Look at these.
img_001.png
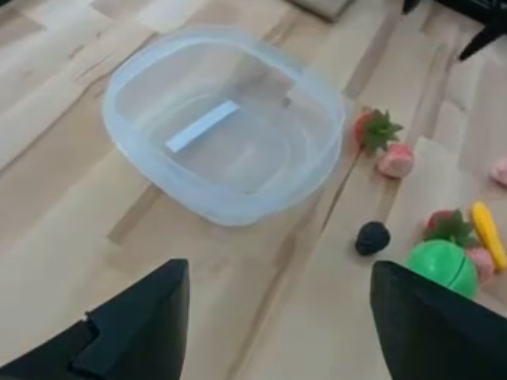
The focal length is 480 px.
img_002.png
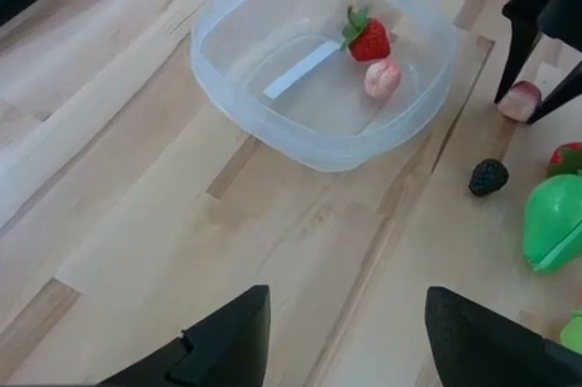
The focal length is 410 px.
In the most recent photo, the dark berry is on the right.
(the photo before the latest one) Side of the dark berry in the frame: right.
